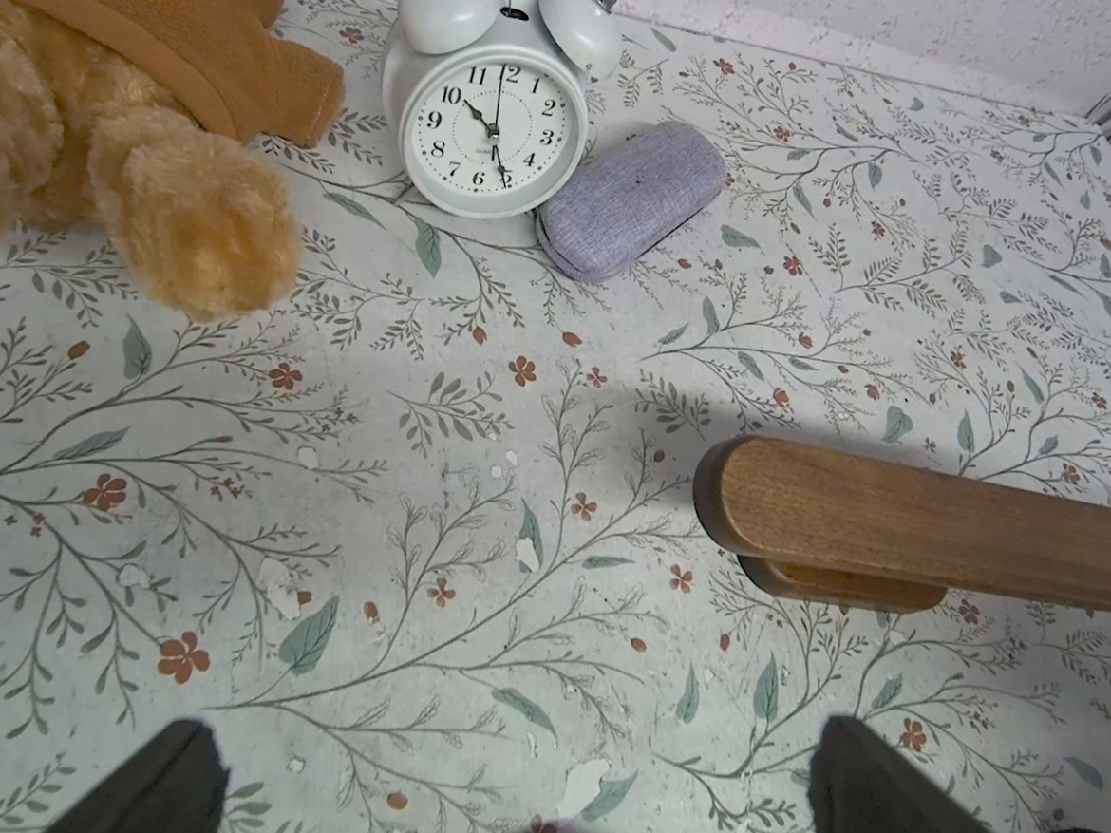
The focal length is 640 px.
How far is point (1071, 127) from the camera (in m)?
0.650
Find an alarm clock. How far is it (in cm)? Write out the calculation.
Pixel: (495, 50)
Opposite edges: (389, 38), (584, 89)
Span in the image = sqrt((584 - 389)**2 + (89 - 38)**2) = 202 px
Physical span ~ 10.1 cm
Depth = focal length * physical span / span in the image = 640 * 10.1 / 202 = 32.0 cm
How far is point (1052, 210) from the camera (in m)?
0.575
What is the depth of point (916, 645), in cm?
35.0
